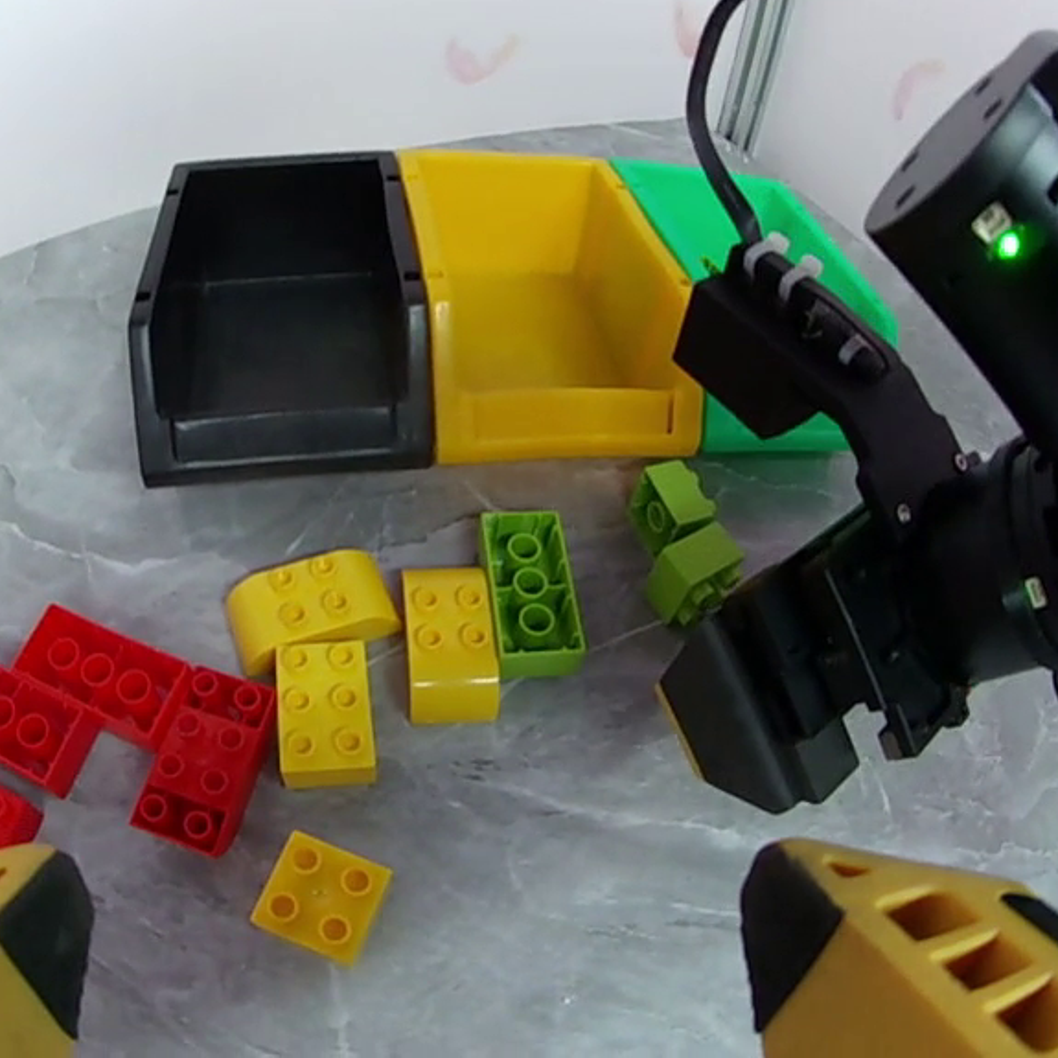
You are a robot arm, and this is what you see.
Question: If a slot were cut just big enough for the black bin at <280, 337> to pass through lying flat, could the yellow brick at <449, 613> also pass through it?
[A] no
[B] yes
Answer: [B]

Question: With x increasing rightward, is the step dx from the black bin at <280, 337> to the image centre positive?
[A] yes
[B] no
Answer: [A]

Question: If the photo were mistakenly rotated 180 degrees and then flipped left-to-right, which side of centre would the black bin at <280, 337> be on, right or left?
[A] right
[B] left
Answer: [B]

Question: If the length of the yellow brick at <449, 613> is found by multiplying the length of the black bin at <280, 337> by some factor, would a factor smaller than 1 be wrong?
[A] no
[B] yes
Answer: [A]

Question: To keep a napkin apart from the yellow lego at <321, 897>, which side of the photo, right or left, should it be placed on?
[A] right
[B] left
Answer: [A]

